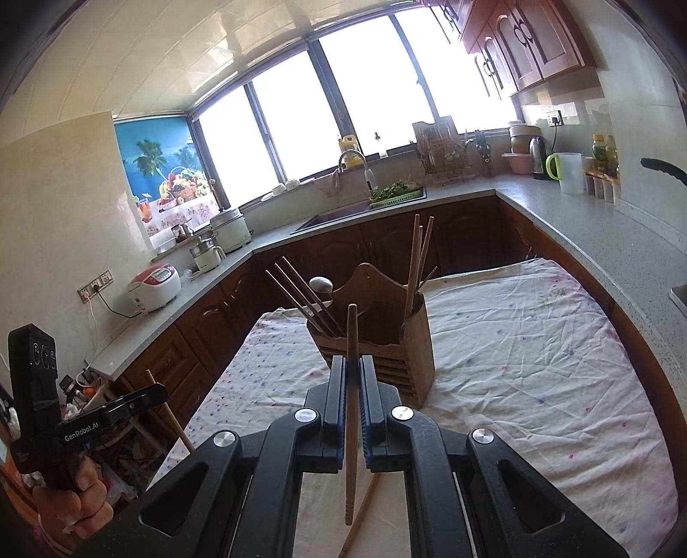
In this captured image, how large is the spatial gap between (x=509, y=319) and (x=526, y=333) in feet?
0.161

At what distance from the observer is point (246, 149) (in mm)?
1957

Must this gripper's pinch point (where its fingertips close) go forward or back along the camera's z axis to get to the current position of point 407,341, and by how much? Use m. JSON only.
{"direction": "forward", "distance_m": 0.151}

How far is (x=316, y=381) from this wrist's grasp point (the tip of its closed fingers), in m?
0.340

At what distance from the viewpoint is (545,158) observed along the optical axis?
902mm

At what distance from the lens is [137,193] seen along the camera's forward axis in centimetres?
135.6

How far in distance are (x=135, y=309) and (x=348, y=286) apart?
5.066 feet

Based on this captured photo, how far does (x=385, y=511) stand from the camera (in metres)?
0.214

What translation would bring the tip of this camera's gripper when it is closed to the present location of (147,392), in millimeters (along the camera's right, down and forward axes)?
(-173, 48, 37)

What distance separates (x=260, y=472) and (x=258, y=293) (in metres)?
1.627

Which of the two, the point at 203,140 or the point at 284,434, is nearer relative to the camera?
the point at 284,434

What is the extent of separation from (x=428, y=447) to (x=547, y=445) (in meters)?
0.278

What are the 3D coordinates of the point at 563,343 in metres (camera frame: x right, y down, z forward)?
(0.330, 0.076, 0.304)

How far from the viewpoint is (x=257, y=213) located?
2060 mm

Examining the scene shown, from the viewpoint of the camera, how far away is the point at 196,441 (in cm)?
37.6

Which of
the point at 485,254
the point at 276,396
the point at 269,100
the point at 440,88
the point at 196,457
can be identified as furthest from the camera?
the point at 269,100

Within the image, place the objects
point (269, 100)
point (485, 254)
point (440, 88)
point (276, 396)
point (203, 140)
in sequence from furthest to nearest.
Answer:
point (203, 140)
point (269, 100)
point (440, 88)
point (485, 254)
point (276, 396)

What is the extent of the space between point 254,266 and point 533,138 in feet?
5.787

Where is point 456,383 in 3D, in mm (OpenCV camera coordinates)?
(154, 126, 342)

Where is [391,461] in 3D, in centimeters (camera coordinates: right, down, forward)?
(1.2, 4.8, 6.4)

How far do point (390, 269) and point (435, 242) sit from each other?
281mm

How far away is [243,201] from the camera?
7.308 feet

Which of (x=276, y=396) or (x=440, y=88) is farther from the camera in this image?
(x=440, y=88)

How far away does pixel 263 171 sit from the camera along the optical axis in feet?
6.686

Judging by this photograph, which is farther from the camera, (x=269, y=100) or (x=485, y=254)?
(x=269, y=100)

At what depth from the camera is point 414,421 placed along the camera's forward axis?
7.2cm

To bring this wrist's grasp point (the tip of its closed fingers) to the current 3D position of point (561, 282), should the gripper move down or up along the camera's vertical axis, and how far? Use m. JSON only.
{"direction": "up", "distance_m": 0.060}
